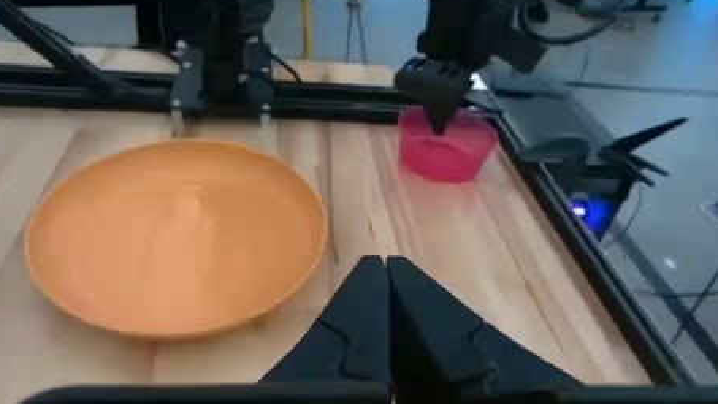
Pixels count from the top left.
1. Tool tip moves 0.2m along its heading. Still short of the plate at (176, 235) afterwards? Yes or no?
Yes.
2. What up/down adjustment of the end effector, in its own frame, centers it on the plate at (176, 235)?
146mm down.
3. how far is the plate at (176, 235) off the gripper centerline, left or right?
162mm to the left.
